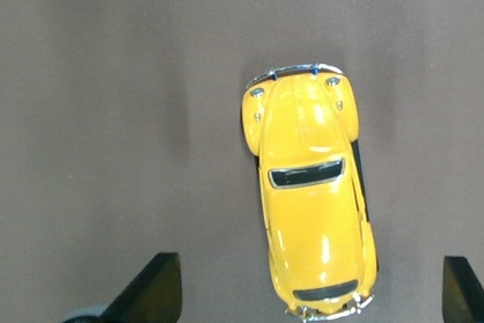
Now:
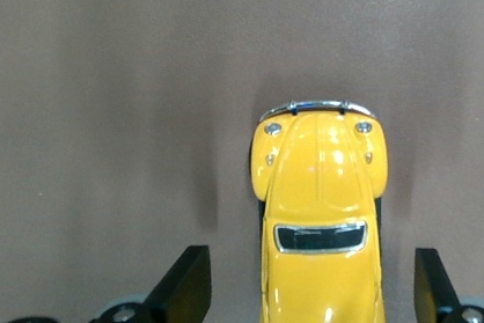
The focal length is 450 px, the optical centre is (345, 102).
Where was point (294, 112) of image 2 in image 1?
[274, 78]
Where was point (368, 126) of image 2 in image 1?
[336, 80]
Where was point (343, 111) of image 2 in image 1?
[314, 72]
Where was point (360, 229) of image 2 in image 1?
[339, 164]
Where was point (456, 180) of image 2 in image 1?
[420, 119]
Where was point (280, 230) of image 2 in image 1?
[273, 173]
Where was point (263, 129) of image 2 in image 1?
[249, 93]
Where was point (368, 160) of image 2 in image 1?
[339, 107]
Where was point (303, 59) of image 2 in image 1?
[277, 33]
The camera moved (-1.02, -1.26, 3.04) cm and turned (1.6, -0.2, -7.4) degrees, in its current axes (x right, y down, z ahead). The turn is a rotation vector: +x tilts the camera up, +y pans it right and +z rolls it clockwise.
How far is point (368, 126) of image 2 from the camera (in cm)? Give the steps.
Match in image 1: (336, 80)
Lens distortion: small
Without the rotation = (336, 80) rotated by (-1.6, 0.2, 7.4) degrees = (340, 92)
Parallax in y = 92 − 126 = -34 px
Pixels from centre = 92 − 102 = -10 px
Depth = (focal length × move down − pixels from centre × move ahead) ÷ parallax = (450 × (-1.26) − (-10) × 3.04) ÷ (-34) = (-567 − (-30.4)) ÷ (-34) = -536.6 ÷ (-34) = 15.8 cm
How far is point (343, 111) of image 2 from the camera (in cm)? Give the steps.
Match in image 1: (314, 72)
Lens distortion: small
Without the rotation = (314, 72) rotated by (-1.6, 0.2, 7.4) degrees = (319, 81)
Parallax in y = 81 − 111 = -30 px
Pixels from centre = 81 − 102 = -21 px
Depth = (focal length × move down − pixels from centre × move ahead) ÷ parallax = (450 × (-1.26) − (-21) × 3.04) ÷ (-30) = (-567 − (-63.84)) ÷ (-30) = -503.16 ÷ (-30) = 16.8 cm
